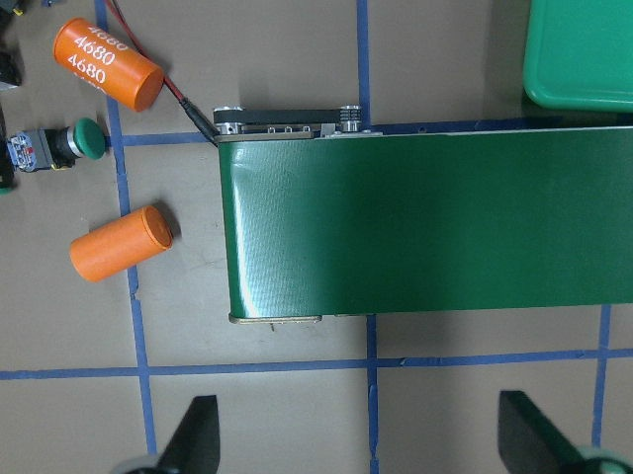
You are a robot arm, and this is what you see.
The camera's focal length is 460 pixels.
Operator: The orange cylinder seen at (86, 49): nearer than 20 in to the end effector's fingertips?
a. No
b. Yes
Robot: b
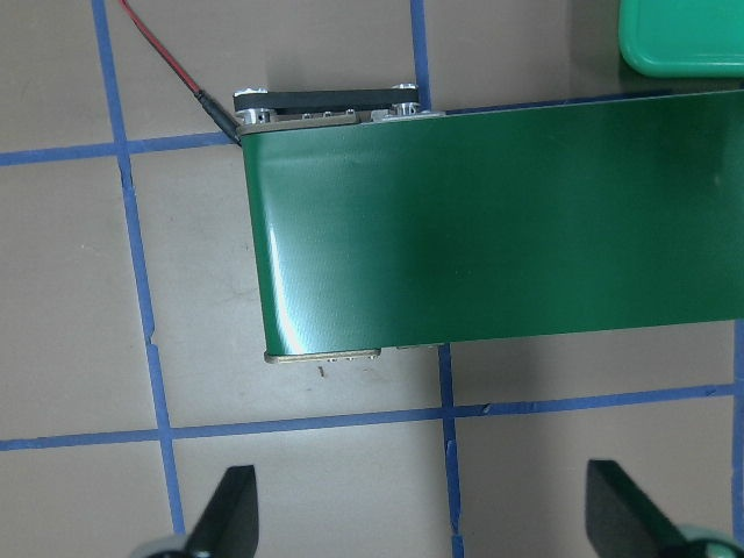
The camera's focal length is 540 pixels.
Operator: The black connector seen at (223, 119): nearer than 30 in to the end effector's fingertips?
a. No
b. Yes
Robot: b
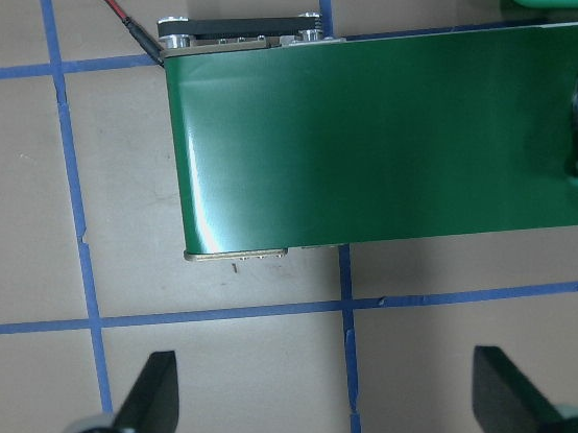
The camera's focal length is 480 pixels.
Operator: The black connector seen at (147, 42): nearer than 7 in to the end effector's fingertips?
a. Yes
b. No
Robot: b
